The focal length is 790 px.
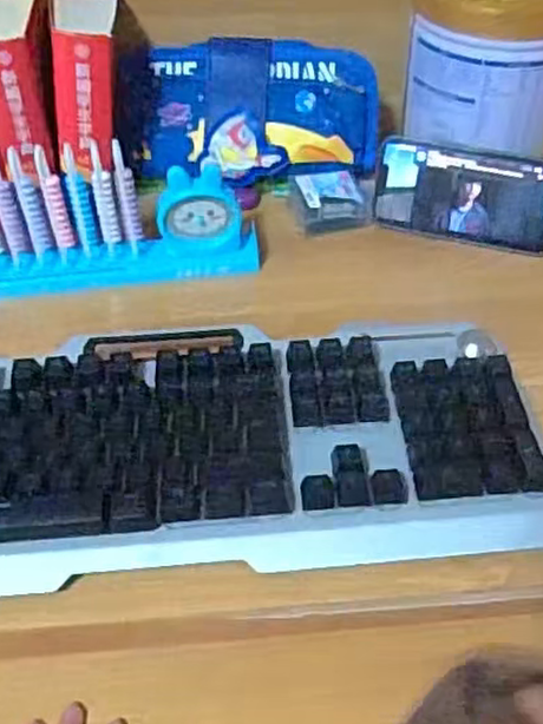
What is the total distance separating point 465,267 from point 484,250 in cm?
3.1

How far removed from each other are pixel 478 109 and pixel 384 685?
1.434 ft

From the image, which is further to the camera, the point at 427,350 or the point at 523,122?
the point at 523,122

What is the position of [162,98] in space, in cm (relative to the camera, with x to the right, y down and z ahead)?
(-9.0, -21.8, 66.0)

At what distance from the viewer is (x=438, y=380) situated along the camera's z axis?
0.473 meters

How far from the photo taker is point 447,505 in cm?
42.5

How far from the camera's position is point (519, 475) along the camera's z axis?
0.429 meters

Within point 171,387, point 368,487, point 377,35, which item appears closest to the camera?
point 368,487

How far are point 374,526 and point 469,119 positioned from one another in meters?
0.340

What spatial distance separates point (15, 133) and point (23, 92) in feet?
0.103

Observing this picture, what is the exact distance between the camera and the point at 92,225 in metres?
0.594

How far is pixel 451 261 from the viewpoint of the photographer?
606 millimetres

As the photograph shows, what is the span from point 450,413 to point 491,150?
9.89 inches

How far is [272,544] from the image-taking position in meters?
0.420

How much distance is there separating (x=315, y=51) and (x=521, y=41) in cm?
16.7

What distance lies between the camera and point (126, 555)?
414 millimetres

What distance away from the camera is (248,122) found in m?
0.653

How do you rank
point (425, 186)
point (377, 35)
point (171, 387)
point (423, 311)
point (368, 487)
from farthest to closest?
point (377, 35)
point (425, 186)
point (423, 311)
point (171, 387)
point (368, 487)

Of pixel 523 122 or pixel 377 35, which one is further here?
pixel 377 35

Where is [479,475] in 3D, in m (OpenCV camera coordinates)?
(0.116, 0.063, 0.431)

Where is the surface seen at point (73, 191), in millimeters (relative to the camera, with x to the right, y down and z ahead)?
(-141, -123, 576)

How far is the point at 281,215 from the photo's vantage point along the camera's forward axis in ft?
2.141

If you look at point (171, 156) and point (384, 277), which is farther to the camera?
point (171, 156)
